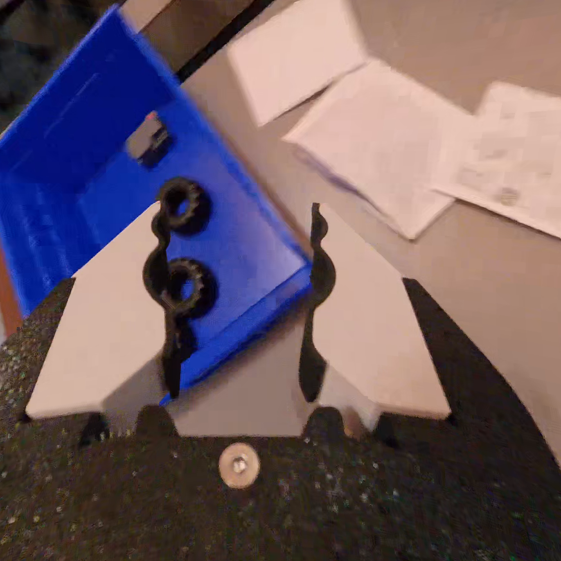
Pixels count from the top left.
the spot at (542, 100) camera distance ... 23.6 cm
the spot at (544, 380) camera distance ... 24.1 cm
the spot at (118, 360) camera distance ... 6.9 cm
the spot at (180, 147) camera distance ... 33.3 cm
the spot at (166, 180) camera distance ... 33.7 cm
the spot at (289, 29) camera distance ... 28.8 cm
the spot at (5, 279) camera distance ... 39.2 cm
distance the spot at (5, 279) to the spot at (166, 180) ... 26.4 cm
